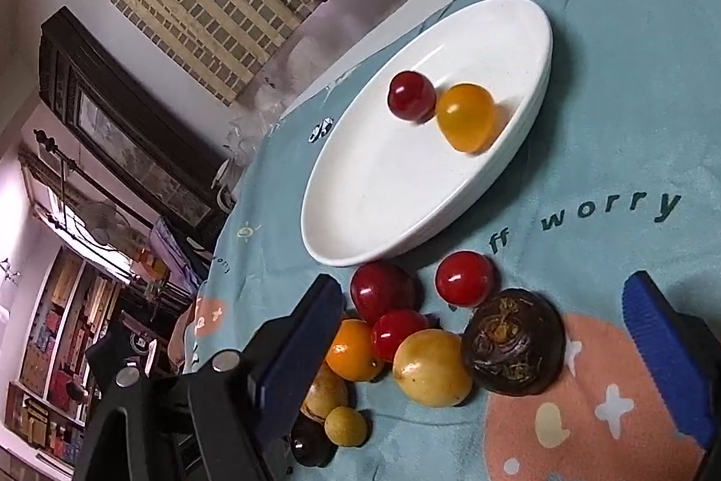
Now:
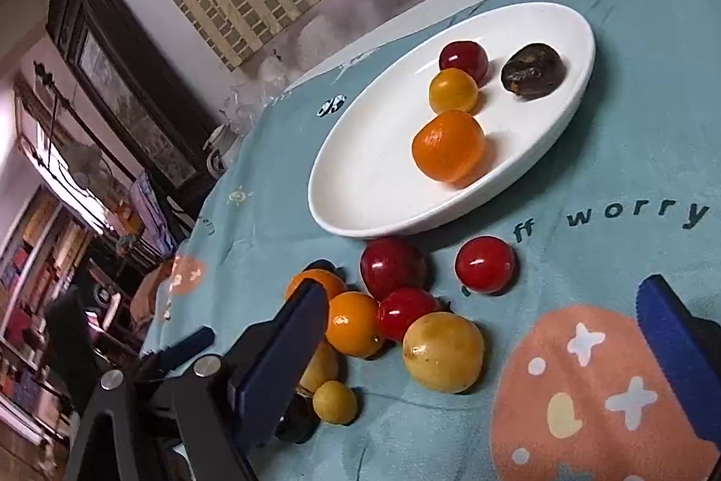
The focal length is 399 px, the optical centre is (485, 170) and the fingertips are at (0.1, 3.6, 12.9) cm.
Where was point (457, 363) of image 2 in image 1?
[445, 378]
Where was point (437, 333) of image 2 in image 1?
[419, 351]
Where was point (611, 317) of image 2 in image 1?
[589, 324]
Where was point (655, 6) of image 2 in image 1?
out of view
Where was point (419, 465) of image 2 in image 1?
[424, 480]
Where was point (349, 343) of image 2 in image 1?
[349, 369]
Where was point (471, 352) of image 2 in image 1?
[458, 366]
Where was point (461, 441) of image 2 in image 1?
[458, 455]
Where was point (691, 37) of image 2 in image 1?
[651, 11]
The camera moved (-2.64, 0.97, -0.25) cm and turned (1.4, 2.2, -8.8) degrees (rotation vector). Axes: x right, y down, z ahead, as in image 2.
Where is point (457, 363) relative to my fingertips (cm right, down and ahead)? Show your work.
Same point in image 1: (445, 378)
Lens distortion: too large to triangulate
Estimated depth ≈ 15.2 cm
Right of the camera ≈ -1.2 cm
Down from the camera ≈ 8.0 cm
Offset = (right, down, depth) - fingertips = (-1.2, 8.0, 15.2) - (0.1, 3.6, 12.9) = (-1.3, 4.4, 2.3) cm
Would the fingertips close on that exact spot? no
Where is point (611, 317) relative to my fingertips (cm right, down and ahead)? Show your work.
Same point in image 1: (589, 324)
Lens distortion: too large to triangulate
Estimated depth ≈ 15.0 cm
Right of the camera ≈ 5.2 cm
Down from the camera ≈ 6.0 cm
Offset = (right, down, depth) - fingertips = (5.2, 6.0, 15.0) - (0.1, 3.6, 12.9) = (5.1, 2.4, 2.1) cm
Would the fingertips close on that exact spot? no
